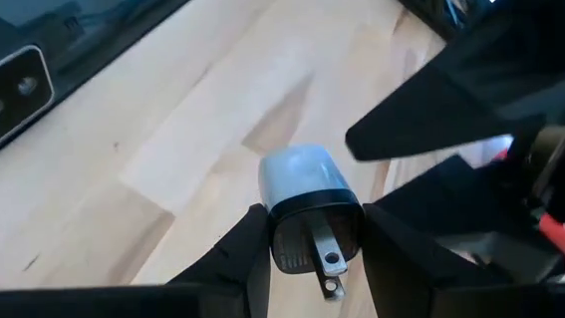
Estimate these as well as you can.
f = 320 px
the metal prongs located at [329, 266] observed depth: 8.6 cm
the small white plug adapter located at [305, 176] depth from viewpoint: 10.1 cm
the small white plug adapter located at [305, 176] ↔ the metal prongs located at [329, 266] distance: 2.8 cm
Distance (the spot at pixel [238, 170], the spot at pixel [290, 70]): 11.8 cm
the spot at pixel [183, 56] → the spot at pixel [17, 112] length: 11.8 cm
